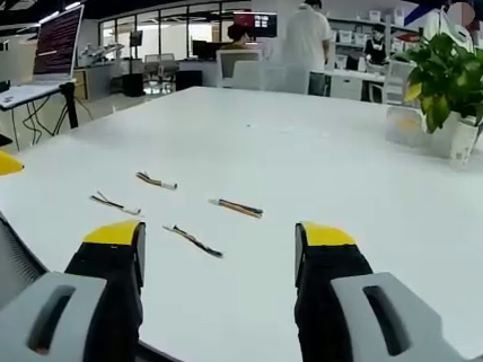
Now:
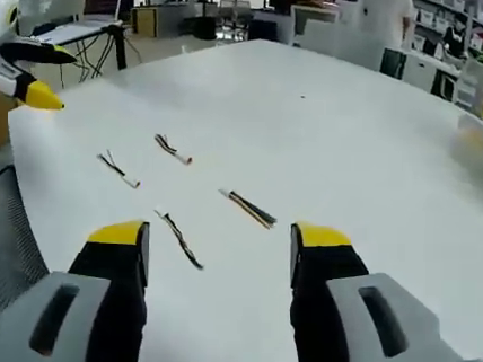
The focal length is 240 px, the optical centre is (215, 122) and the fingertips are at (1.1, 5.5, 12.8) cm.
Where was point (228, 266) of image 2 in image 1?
[240, 252]
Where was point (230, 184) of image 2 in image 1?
[216, 194]
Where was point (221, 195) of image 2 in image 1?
[212, 204]
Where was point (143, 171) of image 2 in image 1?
[138, 201]
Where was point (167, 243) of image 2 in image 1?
[181, 246]
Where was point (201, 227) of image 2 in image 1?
[208, 229]
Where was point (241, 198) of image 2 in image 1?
[230, 202]
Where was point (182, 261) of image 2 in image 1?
[199, 254]
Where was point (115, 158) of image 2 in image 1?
[107, 196]
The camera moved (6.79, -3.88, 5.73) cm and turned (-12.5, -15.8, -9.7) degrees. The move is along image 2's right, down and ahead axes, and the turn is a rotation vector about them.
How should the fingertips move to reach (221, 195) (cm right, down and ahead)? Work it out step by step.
In image 1: (212, 204)
Lens distortion: small
With the camera's turn undone = (212, 204) rotated by (12.5, 15.8, 9.7) degrees = (269, 154)
Shift in x = 269 − 221 = 48 px
Pixels from centre = 269 − 215 = 54 px
Depth = (focal length × move right − pixels from centre × move ahead) ÷ shift = (240 × 6.79 − 54 × 5.73) ÷ 48 = (1629.6 − 309.42) ÷ 48 = 1320.18 ÷ 48 = 27.5 cm
Right of the camera ≈ 0.8 cm
Down from the camera ≈ 8.7 cm
Offset = (right, down, depth) − fingertips = (0.8, 8.7, 27.5) − (1.1, 5.5, 12.8) = (-0.3, 3.2, 14.7) cm
Between the fingers? no
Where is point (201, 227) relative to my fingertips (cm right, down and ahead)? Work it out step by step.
In image 1: (208, 229)
Lens distortion: small
With the camera's turn undone = (208, 229) rotated by (12.5, 15.8, 9.7) degrees = (260, 175)
Shift in x = 260 − 201 = 59 px
Pixels from centre = 260 − 215 = 45 px
Depth = (focal length × move right − pixels from centre × move ahead) ÷ shift = (240 × 6.79 − 45 × 5.73) ÷ 59 = (1629.6 − 257.85) ÷ 59 = 1371.75 ÷ 59 = 23.2 cm
Right of the camera ≈ -1.5 cm
Down from the camera ≈ 10.9 cm
Offset = (right, down, depth) − fingertips = (-1.5, 10.9, 23.2) − (1.1, 5.5, 12.8) = (-2.6, 5.4, 10.4) cm
Between the fingers? no
